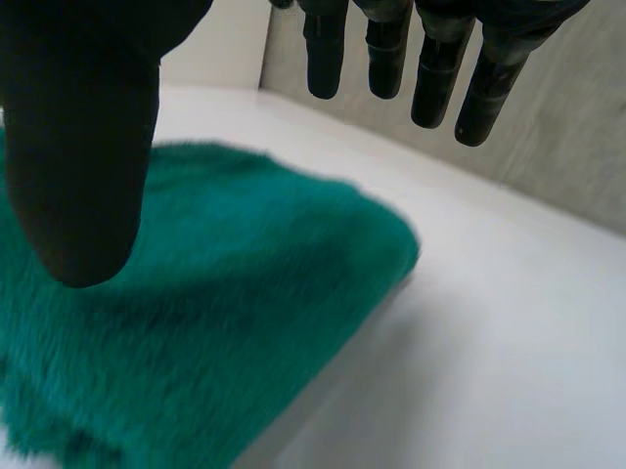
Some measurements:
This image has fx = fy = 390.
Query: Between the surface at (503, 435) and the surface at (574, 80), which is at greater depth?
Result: surface at (574, 80)
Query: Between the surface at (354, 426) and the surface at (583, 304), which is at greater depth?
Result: surface at (583, 304)
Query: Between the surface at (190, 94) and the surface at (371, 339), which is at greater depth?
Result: surface at (190, 94)
